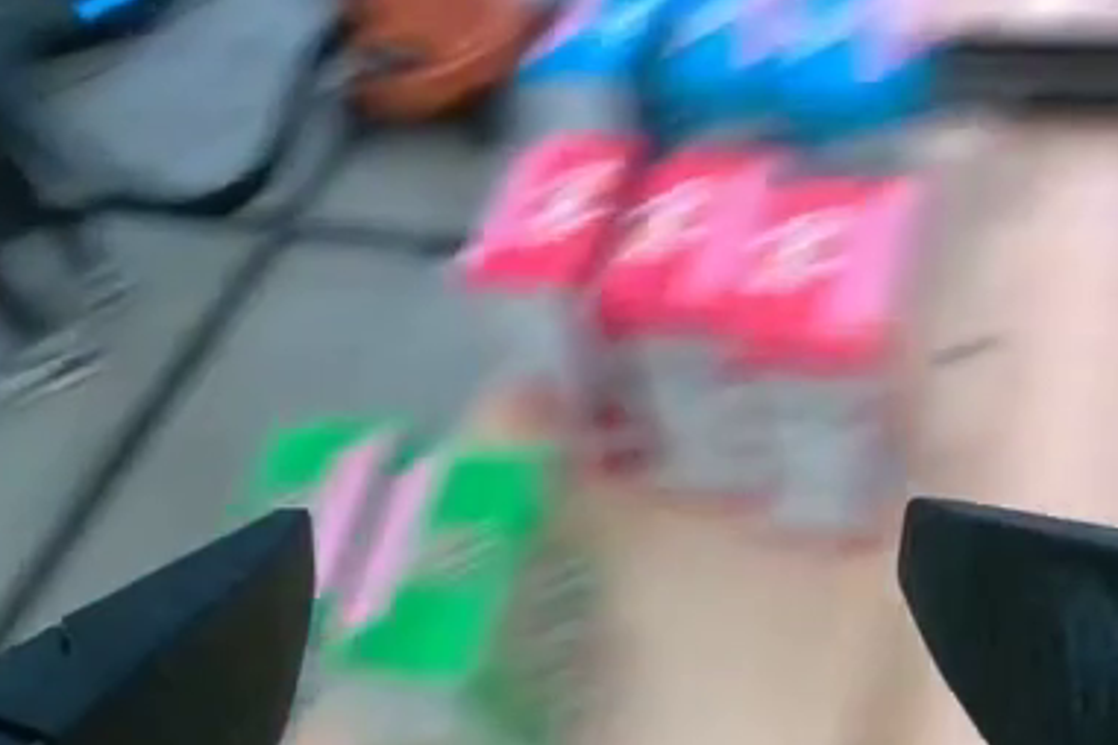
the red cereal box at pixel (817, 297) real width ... 47 mm
